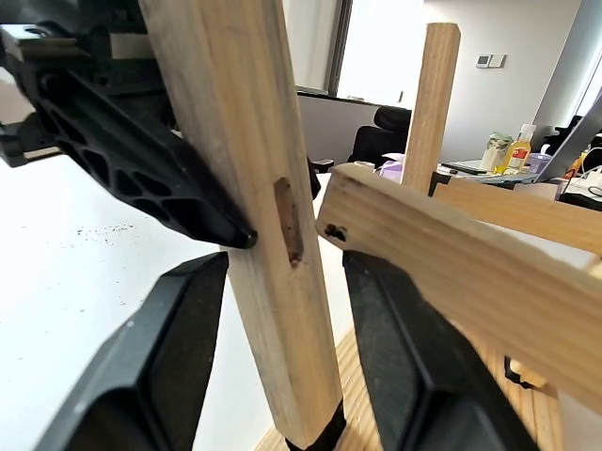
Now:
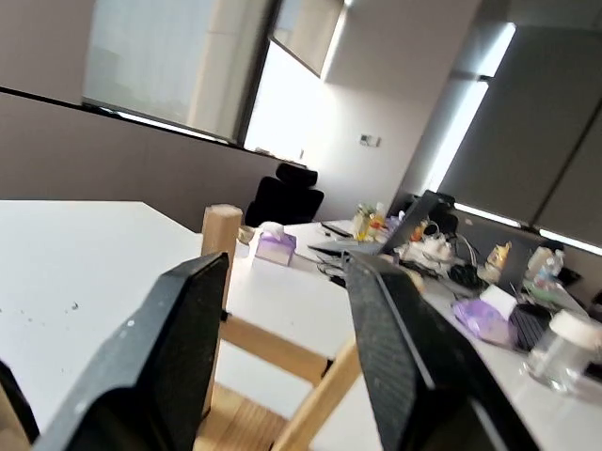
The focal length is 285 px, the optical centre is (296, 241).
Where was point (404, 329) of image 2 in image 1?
on the gripper
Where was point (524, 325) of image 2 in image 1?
out of view
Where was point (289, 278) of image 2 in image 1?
hidden
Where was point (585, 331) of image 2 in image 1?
out of view
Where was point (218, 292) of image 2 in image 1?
on the gripper
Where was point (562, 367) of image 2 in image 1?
out of view
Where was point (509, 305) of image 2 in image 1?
out of view
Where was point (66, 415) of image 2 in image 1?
on the gripper
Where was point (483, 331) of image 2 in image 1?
out of view
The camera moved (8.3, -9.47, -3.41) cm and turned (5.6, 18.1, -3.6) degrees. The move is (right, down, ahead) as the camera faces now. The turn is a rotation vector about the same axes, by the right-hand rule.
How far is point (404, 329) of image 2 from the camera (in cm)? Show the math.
In image 1: it moves with the camera, so can't triangulate
Depth ≈ 6.0 cm
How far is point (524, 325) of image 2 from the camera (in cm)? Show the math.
In image 1: out of view, so can't triangulate
Depth ≈ 66.9 cm
